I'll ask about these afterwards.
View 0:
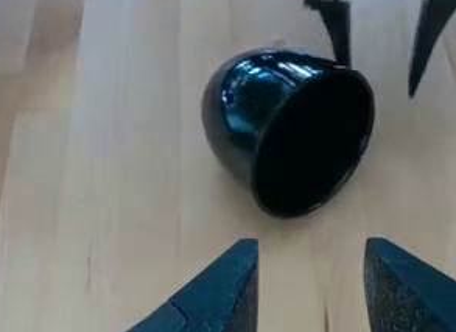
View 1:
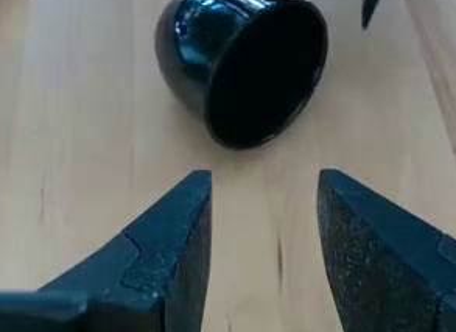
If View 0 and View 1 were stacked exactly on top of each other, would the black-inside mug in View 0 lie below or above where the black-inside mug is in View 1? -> below
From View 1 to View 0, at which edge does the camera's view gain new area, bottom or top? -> top
